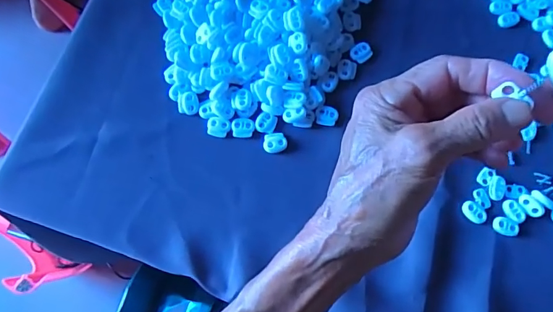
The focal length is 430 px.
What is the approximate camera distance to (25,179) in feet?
1.33

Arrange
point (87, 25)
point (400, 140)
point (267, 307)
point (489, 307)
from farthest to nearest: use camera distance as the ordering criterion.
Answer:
1. point (87, 25)
2. point (489, 307)
3. point (267, 307)
4. point (400, 140)

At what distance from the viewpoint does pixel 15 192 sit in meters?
0.40

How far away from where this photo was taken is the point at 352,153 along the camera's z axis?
216mm

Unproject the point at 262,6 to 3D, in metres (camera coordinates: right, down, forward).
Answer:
(-0.013, -0.146, 0.416)

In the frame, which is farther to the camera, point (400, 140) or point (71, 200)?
point (71, 200)

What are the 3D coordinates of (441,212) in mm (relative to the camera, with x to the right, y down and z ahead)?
(149, 51, 391)

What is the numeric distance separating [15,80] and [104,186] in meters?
0.66

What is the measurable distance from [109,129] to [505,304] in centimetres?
38.9

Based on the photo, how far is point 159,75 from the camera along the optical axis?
0.42 metres

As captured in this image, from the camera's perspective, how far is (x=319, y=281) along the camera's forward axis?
0.753 ft

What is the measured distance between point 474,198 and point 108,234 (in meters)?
0.33

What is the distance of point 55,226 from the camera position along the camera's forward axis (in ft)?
1.27

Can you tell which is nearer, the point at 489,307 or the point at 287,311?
the point at 287,311

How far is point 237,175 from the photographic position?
1.314 feet

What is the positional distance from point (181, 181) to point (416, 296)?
232mm

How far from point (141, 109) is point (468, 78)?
0.30 m

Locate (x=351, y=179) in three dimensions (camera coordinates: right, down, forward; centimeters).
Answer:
(3.7, 1.1, 21.1)

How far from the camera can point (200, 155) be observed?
406mm

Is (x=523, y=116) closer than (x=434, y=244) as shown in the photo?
Yes

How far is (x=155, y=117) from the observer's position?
0.41m

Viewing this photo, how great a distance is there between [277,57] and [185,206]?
0.533 feet

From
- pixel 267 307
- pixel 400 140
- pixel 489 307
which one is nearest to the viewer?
pixel 400 140
